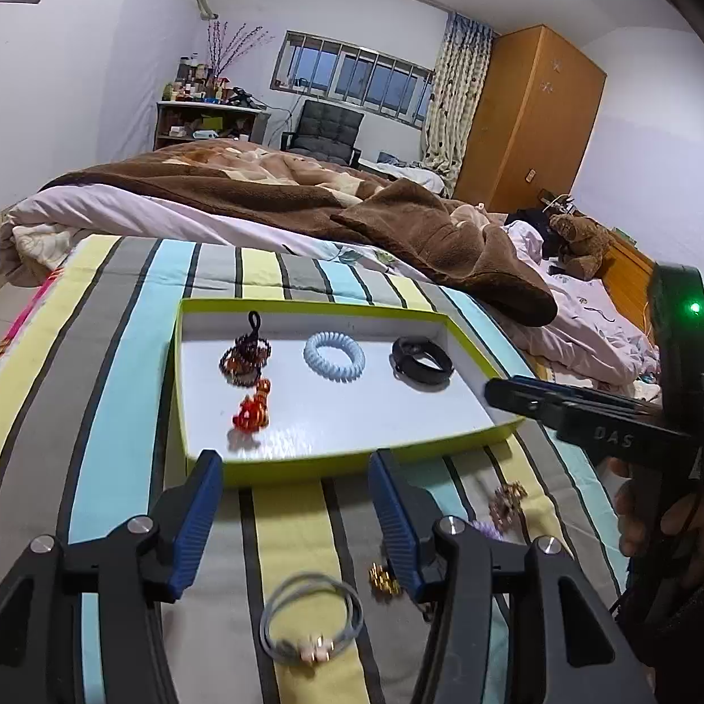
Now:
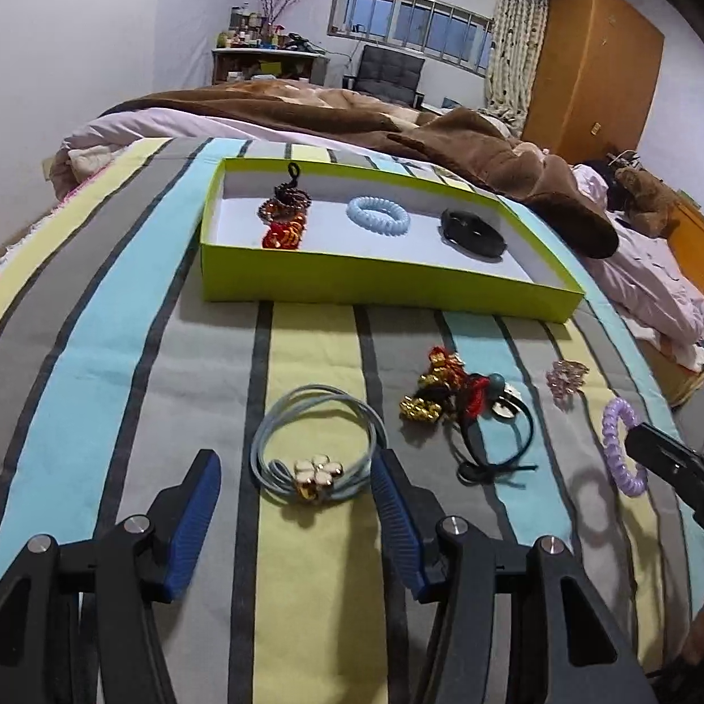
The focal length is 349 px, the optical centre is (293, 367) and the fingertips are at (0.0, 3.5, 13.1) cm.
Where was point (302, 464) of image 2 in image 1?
[303, 643]
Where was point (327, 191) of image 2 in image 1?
[283, 327]
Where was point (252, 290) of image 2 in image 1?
[232, 482]
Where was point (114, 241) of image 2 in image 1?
[81, 406]
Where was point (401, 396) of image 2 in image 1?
[369, 565]
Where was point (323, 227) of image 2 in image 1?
[284, 381]
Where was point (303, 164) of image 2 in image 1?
[262, 308]
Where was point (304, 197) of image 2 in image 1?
[264, 347]
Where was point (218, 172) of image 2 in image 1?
[177, 316]
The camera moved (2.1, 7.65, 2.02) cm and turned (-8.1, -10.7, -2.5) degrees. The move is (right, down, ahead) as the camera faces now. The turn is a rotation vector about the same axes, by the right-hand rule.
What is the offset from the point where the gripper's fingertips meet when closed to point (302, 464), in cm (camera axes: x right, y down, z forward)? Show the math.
In image 1: (303, 643)
Lens distortion: too large to triangulate
Depth ≈ 11.9 cm
Right of the camera = (x − centre x) × depth ÷ focal length = (302 − 293) × 11.9 ÷ 349 = 0.3 cm
Down from the camera = (y − centre y) × depth ÷ focal length = (464 − 367) × 11.9 ÷ 349 = 3.3 cm
Offset = (right, down, depth) − fingertips = (0.3, 3.3, 11.9) − (0.0, 3.5, 13.1) = (0.3, -0.2, -1.2) cm
Is that point where the fingertips would close? yes
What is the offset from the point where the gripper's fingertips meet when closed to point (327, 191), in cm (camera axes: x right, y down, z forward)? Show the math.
In image 1: (283, 327)
Lens distortion: too large to triangulate
Depth ≈ 27.3 cm
Right of the camera ≈ 2.9 cm
Down from the camera ≈ -15.2 cm
Offset = (right, down, depth) − fingertips = (2.9, -15.2, 27.3) − (0.0, 3.5, 13.1) = (2.9, -18.7, 14.2) cm
Is that point where the fingertips would close? no
